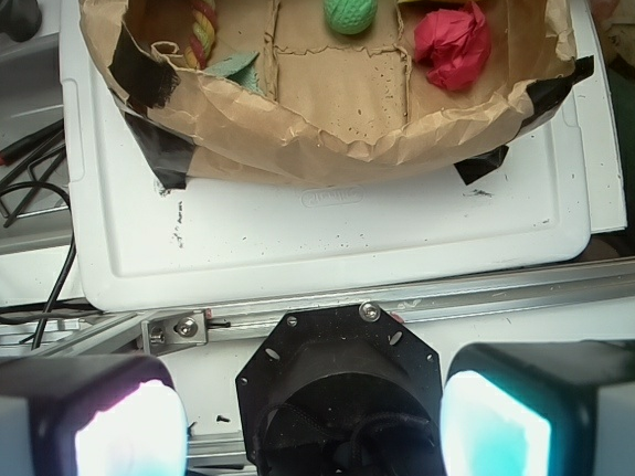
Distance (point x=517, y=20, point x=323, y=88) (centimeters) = 14.8
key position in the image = no key in view
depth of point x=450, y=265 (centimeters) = 30.8
